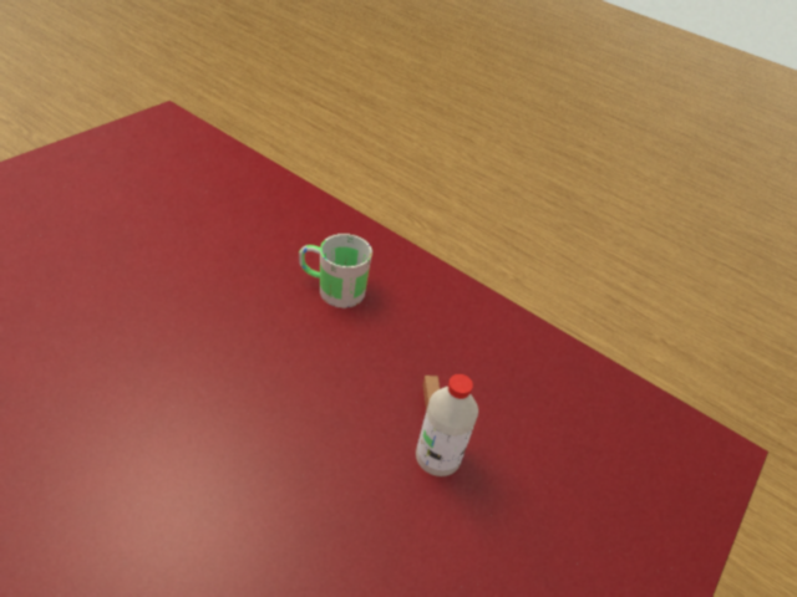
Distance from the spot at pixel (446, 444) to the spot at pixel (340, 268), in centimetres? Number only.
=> 35.3
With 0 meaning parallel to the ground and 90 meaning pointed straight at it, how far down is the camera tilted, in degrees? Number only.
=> 44
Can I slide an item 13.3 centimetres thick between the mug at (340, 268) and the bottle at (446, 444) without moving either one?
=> Yep
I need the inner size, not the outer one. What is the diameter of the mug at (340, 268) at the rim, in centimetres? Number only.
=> 8.2
